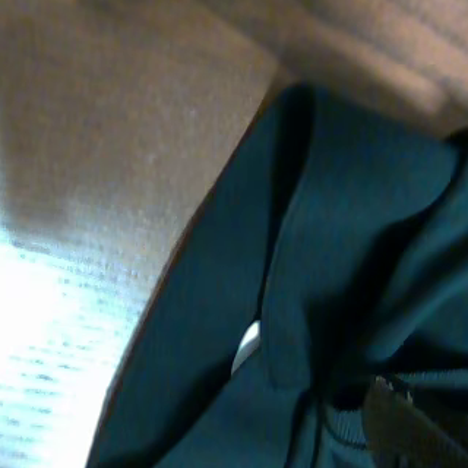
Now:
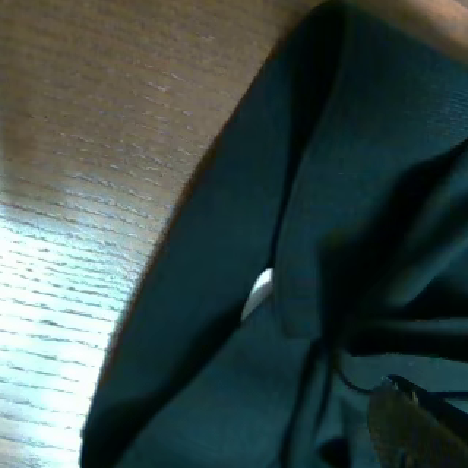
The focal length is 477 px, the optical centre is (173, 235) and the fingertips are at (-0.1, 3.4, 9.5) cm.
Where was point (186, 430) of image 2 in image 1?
out of view
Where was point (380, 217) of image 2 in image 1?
[358, 272]
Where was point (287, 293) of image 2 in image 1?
[274, 345]
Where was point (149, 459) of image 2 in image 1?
out of view
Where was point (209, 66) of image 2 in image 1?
[193, 137]
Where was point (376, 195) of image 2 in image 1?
[353, 254]
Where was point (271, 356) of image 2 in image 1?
[261, 407]
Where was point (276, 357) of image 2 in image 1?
[266, 408]
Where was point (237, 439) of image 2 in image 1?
out of view
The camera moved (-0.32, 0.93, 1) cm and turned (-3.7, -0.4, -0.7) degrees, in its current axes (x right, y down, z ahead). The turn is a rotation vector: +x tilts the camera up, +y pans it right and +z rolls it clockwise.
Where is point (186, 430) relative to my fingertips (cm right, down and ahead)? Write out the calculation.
Same point in image 1: out of view, so can't triangulate
Depth by eye ≈ 18.3 cm
Right of the camera = (x − centre x) × depth / focal length = (186 − 173) × 18.3 / 477 = 0.5 cm
Down from the camera = (y − centre y) × depth / focal length = (430 − 235) × 18.3 / 477 = 7.5 cm
From the fingertips = (right, down, depth) − fingertips = (0.5, 7.5, 18.3) − (-0.1, 3.4, 9.5) = (0.6, 4.1, 8.8) cm
Would the fingertips close on that exact spot? no
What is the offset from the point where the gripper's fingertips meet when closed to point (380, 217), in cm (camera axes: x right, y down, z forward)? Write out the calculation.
Same point in image 1: (358, 272)
Lens distortion: small
With the camera's turn undone = (358, 272) rotated by (3.7, 0.4, 0.7) degrees = (361, 243)
Disparity in y = 243 − 217 = 26 px
Pixels from centre = 243 − 235 = 8 px
Depth = (focal length × move down − pixels from centre × move ahead) / disparity = (477 × 0.93 − 8 × 1) / 26 = (443.61 − 8) / 26 = 435.61 / 26 = 16.8 cm
Right of the camera = (x − centre x) × depth / focal length = (380 − 173) × 16.8 / 477 = 7.3 cm
Down from the camera = (y − centre y) × depth / focal length = (217 − 235) × 16.8 / 477 = -0.6 cm
From the fingertips = (right, down, depth) − fingertips = (7.3, -0.6, 16.8) − (-0.1, 3.4, 9.5) = (7.4, -4.0, 7.3) cm
Would the fingertips close on that exact spot? no
